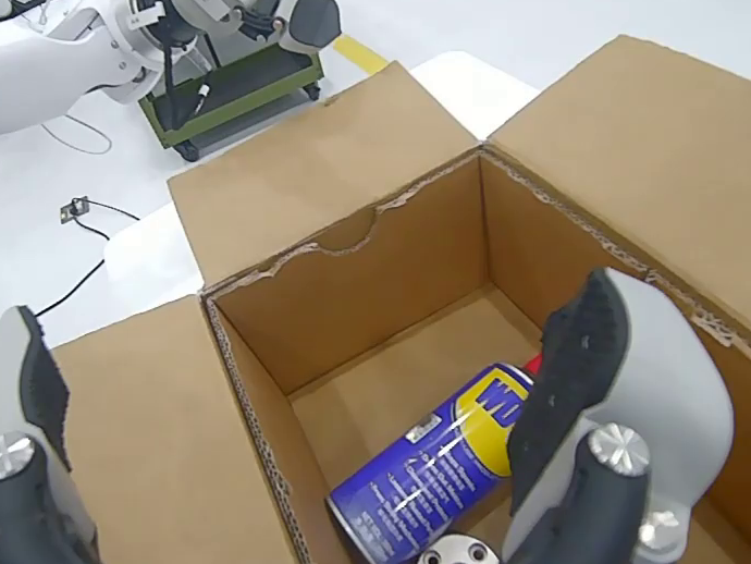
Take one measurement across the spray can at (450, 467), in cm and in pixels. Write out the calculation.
Actual size ~ 6.3 cm
Edges: (416, 425), (478, 502)
Apparent size = sqrt((478 - 416)**2 + (502 - 425)**2) = 99 px
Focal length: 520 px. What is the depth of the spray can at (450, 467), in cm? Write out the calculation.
Depth = focal length * actual size / apparent size = 520 * 6.3 / 99 = 33.1 cm
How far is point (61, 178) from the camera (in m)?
2.073
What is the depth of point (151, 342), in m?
0.351
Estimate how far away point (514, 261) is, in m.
0.407
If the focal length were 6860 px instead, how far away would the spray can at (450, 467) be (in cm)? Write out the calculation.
Depth = focal length * actual size / apparent size = 6860 * 6.3 / 99 = 436.5 cm
